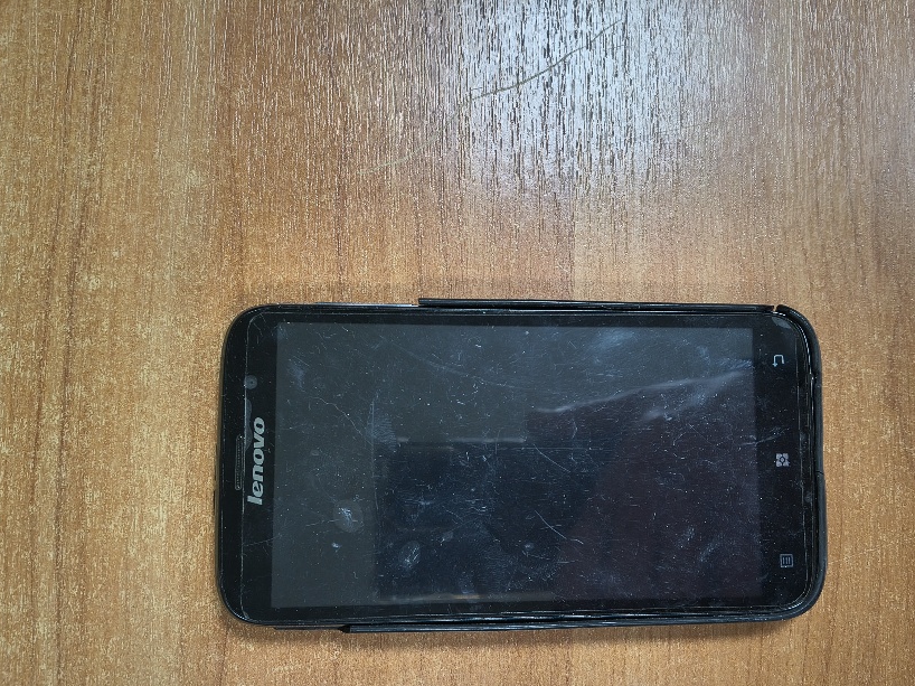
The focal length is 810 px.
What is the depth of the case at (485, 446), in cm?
20.7
